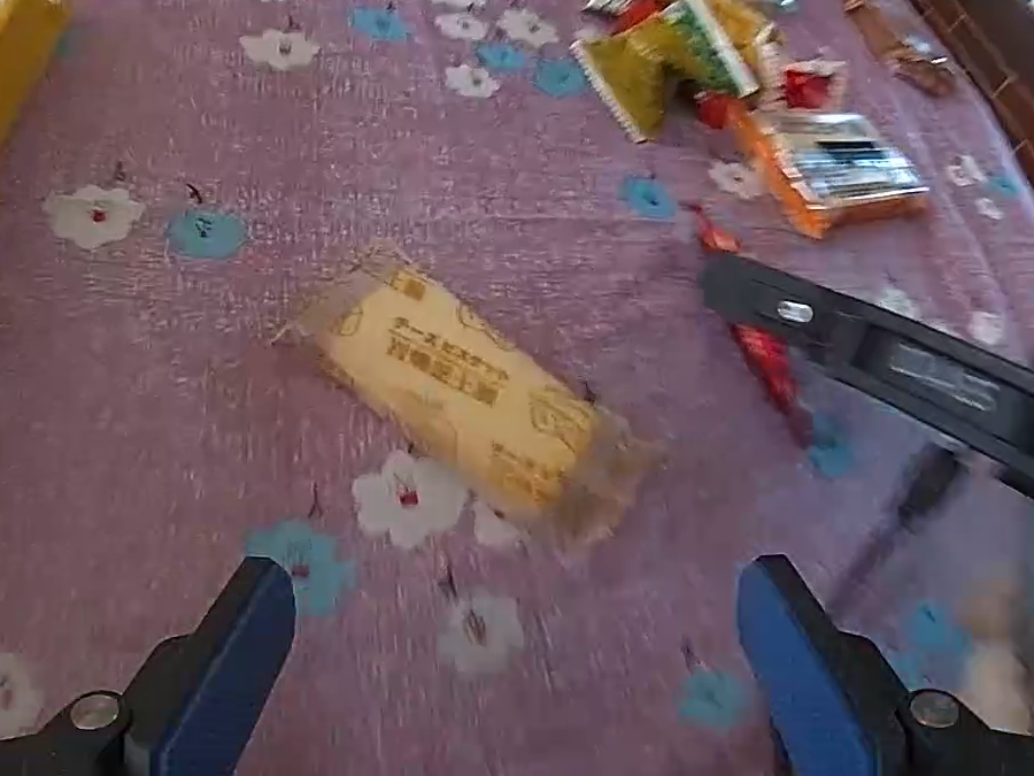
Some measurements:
Can u tell how long the beige wafer packet near 552,460 is
Answer in cm. Tell me briefly.

About 9.5 cm, I think.

How far is the beige wafer packet near 552,460 from me, looking through this camera? Answer in cm. Tell me briefly.

I'd say 16.4 cm.

